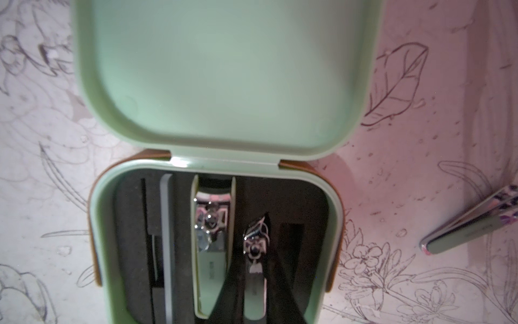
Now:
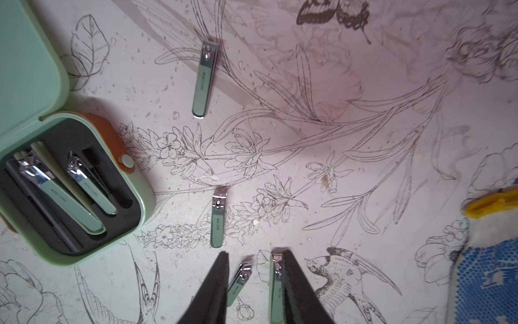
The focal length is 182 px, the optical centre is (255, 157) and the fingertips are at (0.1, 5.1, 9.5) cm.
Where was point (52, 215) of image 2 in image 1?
[171, 275]
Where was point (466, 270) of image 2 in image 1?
out of view
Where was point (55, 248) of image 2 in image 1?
[132, 311]
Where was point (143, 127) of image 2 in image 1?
[356, 223]
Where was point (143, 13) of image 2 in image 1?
[481, 100]
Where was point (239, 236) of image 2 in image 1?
out of view
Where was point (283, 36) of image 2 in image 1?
out of view
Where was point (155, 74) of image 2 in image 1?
[425, 177]
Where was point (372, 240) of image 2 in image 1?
out of view
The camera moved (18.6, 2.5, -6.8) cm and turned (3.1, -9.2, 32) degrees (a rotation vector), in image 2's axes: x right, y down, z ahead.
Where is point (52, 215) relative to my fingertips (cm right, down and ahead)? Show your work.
In image 1: (171, 275)
Lens distortion: small
Without the rotation = (171, 275) rotated by (-3.1, 9.2, -32) degrees = (277, 305)
Parallax in x = 277 - 52 = 225 px
Pixels from centre = 277 - 255 = 22 px
Depth = (focal length * move right - pixels from centre * move ahead) / parallax = (182 * 18.6 - 22 * (-6.8)) / 225 = (3385.2 - (-149.6)) / 225 = 3534.8 / 225 = 15.7 cm
Right of the camera: about -17.6 cm
Down from the camera: about 4.7 cm
From the fingertips = (right, down, depth) - fingertips = (-17.6, 4.7, 15.7) - (0.1, 5.1, 9.5) = (-17.7, -0.4, 6.2) cm
Between the fingers? no
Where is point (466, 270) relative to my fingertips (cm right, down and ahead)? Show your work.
In image 1: out of view, so can't triangulate
Estimated depth: about 19.9 cm
Right of the camera: about 23.2 cm
Down from the camera: about 11.5 cm
From the fingertips = (right, down, depth) - fingertips = (23.2, 11.5, 19.9) - (0.1, 5.1, 9.5) = (23.1, 6.4, 10.4) cm
Between the fingers? no
